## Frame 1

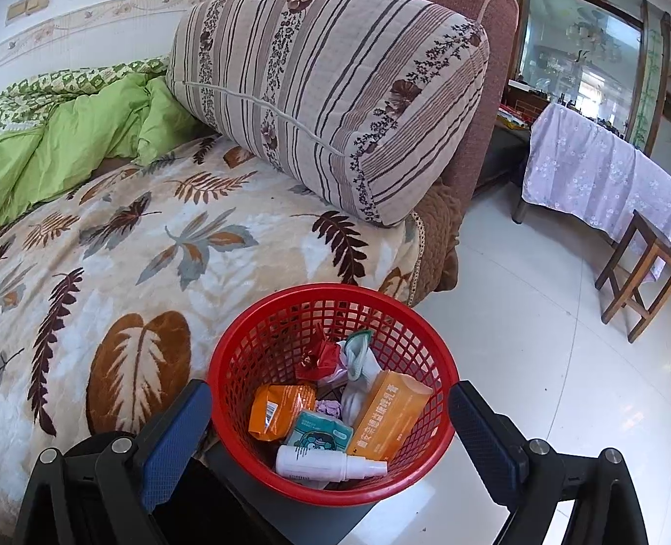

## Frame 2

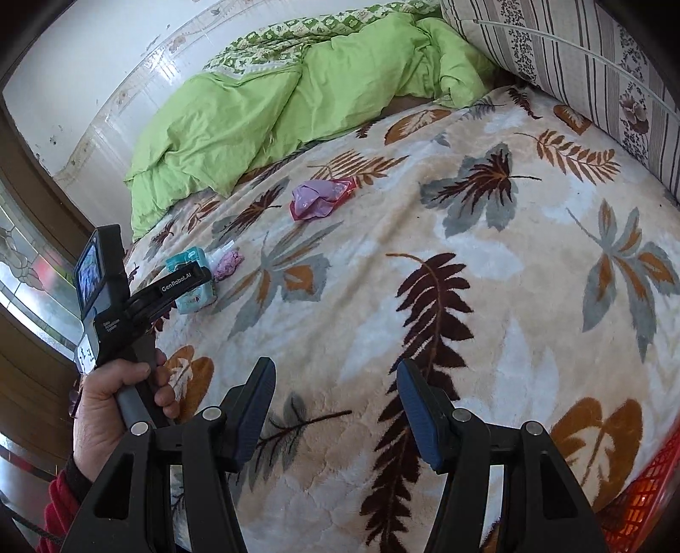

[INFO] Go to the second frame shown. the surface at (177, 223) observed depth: 55.4 centimetres
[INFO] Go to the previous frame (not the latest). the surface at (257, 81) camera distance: 44.5 centimetres
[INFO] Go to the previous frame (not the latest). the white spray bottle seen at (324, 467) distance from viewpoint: 21.5 centimetres
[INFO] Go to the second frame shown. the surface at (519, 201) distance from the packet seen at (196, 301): 38.0 centimetres
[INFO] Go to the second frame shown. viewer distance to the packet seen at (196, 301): 29.3 centimetres
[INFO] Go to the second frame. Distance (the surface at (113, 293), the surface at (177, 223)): 48.7 centimetres
